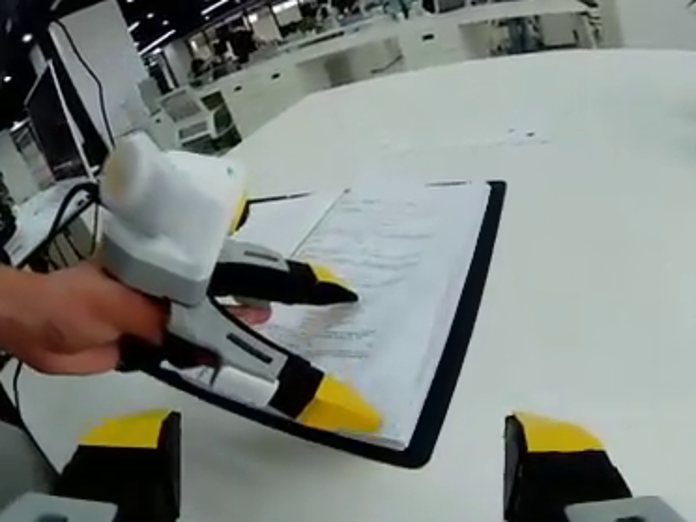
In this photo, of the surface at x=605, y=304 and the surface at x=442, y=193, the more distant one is the surface at x=442, y=193.
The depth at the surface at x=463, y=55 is 2074 millimeters.
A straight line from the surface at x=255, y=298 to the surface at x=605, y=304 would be 256 millimeters long.
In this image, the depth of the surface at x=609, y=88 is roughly 545 millimeters.
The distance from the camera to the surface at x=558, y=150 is 429 millimeters.
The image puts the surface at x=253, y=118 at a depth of 2813 millimeters.
